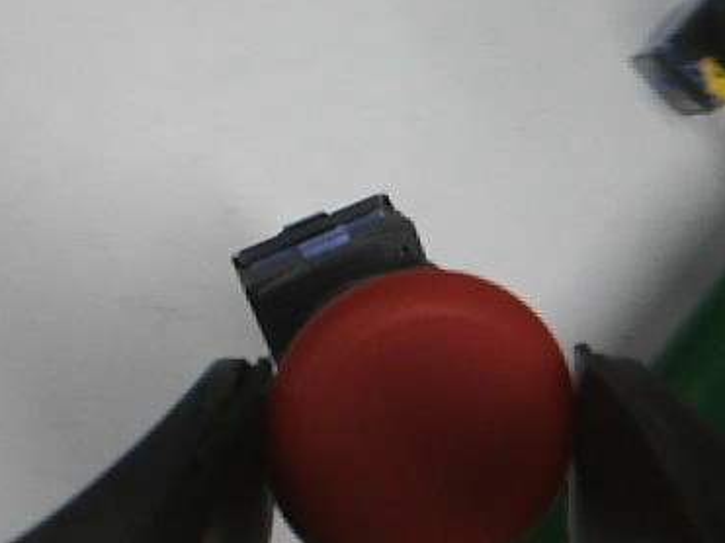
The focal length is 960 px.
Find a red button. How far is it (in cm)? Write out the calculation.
Location: (423, 397)
Edge pixels: (270, 425), (571, 425)
Size in pixels = 571 − 270 = 301 px
True size ≈ 3.6 cm
Distance from the camera = focal length × true size / size in pixels = 960 × 3.6 / 301 = 11.5 cm
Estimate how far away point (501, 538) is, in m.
0.114
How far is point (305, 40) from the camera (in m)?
0.296
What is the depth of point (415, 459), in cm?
11.2
